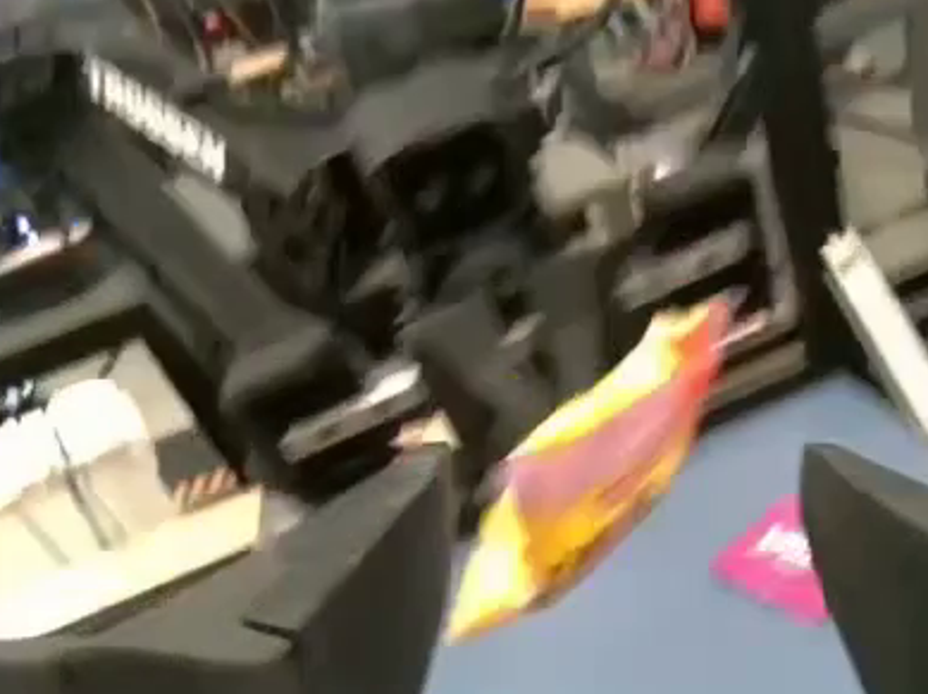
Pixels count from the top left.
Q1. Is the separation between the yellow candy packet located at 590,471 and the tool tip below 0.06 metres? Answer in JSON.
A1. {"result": true}

